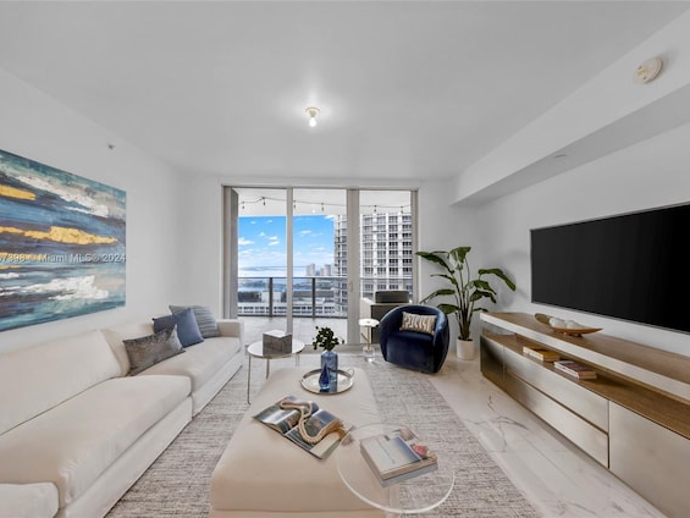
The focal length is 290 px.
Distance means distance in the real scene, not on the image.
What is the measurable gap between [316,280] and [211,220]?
1835 mm

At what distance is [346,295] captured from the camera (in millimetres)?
4529

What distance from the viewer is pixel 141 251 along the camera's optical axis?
11.1ft

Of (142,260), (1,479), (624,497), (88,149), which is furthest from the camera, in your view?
(142,260)

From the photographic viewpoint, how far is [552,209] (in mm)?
2876

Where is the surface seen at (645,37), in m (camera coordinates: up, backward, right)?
(1.21, -1.51, 1.65)

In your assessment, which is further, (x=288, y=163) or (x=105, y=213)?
(x=288, y=163)

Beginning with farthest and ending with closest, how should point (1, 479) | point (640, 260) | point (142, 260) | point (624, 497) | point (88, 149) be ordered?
1. point (142, 260)
2. point (88, 149)
3. point (640, 260)
4. point (624, 497)
5. point (1, 479)

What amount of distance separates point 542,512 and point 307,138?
10.7 ft

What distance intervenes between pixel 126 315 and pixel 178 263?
1.20 metres

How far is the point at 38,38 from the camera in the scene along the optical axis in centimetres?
174

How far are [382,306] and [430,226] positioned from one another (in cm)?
142

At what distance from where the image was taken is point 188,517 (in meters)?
1.57

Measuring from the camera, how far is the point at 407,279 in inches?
180

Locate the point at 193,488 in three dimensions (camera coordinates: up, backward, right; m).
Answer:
(-1.35, -1.77, -0.88)

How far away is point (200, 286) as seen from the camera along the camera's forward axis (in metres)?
4.28

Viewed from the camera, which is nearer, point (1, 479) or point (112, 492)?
point (1, 479)

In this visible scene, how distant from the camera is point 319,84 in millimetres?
2040

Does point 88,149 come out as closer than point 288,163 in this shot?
Yes

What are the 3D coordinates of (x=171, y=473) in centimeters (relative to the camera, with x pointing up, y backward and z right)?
(-134, -189, -107)

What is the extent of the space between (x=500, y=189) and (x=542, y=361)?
79.6 inches

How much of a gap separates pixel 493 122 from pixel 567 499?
9.00 ft

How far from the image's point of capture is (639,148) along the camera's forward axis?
1996 millimetres
